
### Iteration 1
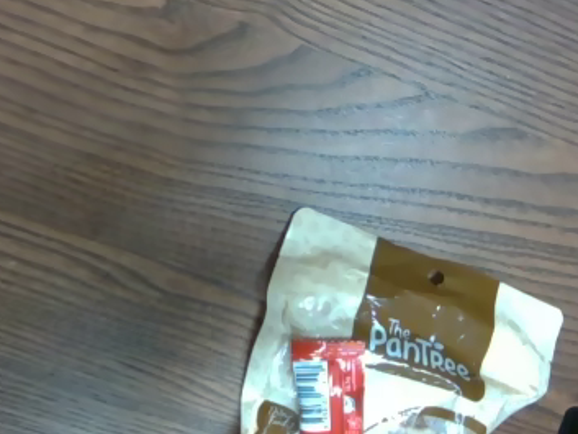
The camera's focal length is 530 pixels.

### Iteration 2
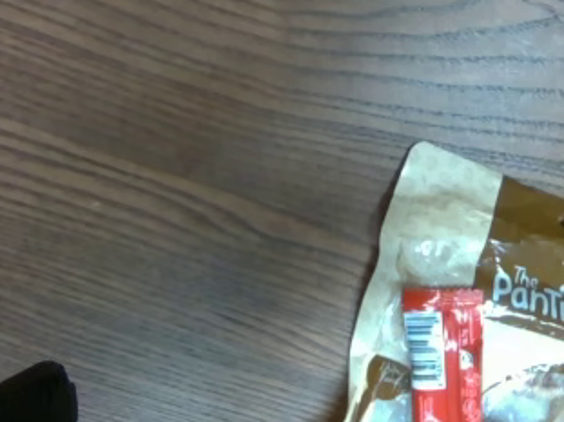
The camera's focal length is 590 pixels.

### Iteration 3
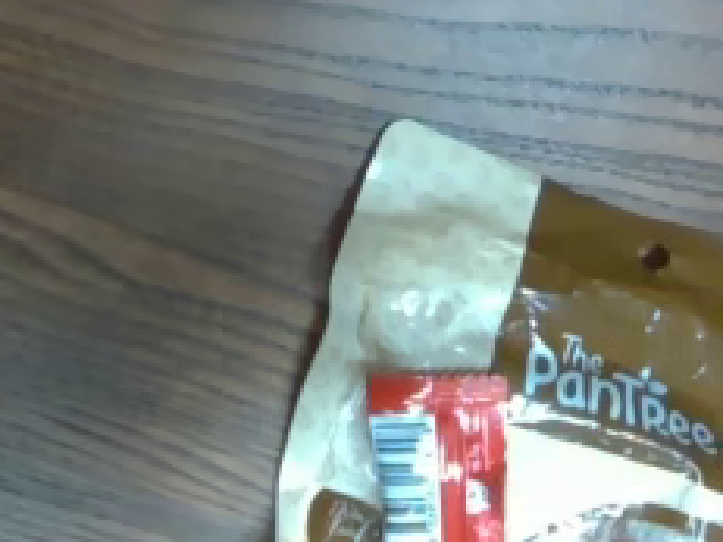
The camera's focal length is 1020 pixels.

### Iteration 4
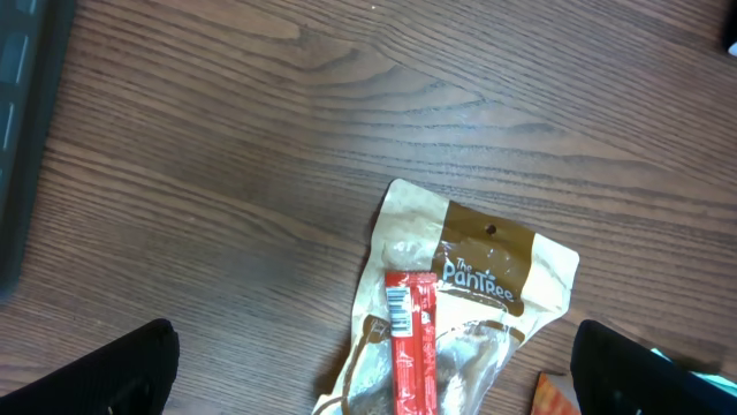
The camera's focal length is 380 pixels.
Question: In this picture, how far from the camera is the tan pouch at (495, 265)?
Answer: Looks like 25.6 centimetres.

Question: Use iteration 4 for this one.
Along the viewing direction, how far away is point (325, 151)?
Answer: It's roughly 25.7 centimetres from the lens.

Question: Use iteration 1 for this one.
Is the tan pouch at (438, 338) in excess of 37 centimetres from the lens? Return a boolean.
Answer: false

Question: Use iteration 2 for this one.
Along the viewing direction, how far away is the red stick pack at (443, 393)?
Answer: Close to 24.0 centimetres.

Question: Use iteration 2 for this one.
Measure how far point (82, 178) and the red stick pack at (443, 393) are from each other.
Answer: It comes to 18.1 centimetres.

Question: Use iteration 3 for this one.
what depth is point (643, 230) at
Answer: Close to 27.0 centimetres.

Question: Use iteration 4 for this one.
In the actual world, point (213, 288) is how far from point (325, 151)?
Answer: Best guess: 12.7 centimetres.

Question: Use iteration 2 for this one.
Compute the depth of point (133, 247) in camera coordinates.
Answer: I'd estimate 27.8 centimetres.

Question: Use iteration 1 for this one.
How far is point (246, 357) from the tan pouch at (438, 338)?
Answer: I get 9.6 centimetres.

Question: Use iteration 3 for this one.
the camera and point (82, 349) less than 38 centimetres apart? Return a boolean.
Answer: true

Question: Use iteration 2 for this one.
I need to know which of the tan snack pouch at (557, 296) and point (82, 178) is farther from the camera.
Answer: Looks like point (82, 178).

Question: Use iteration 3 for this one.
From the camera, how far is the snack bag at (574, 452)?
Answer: I'd estimate 25.2 centimetres.

